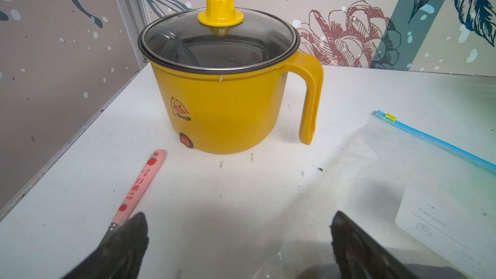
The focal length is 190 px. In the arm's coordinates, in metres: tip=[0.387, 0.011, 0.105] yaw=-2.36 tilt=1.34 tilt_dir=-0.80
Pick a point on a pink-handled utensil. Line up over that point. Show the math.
Pink-handled utensil: at (148, 172)
Spot straight below the gripper: (236, 270)
Gap right in the picture ≈ -0.098 m
Gap up in the picture ≈ 0.080 m
Picture right, in the arm's axes = (cos(yaw), sin(yaw)) = (cos(-2.36), sin(-2.36)) = (-0.710, -0.704)
Picture up, in the arm's axes = (-sin(yaw), cos(yaw)) = (0.704, -0.710)
Move = gap right × picture right + gap up × picture up = -0.098 × (-0.710, -0.704) + 0.080 × (0.704, -0.710) = (0.126, 0.012) m
Goal = tip + move = (0.387, 0.011) + (0.126, 0.012) = (0.513, 0.023) m
Length of the move = √(0.126² + 0.012²) = 0.127 m
Lined up before moving (within 0.02 m)? 0.127 ≥ 0.02, so no
